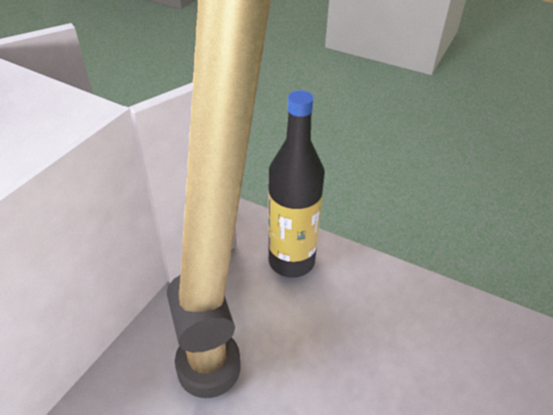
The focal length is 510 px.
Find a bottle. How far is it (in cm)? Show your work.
Position in the image: (295, 194)
Edge pixels: (268, 183), (323, 184)
Size in the image = sqrt((323 - 268)**2 + (184 - 183)**2) = 55 px
Actual size ~ 7.3 cm
Distance from the camera = focal length * actual size / size in the image = 510 * 7.3 / 55 = 67.7 cm
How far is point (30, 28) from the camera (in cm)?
295.9
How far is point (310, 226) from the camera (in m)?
0.727
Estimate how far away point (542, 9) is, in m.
3.248
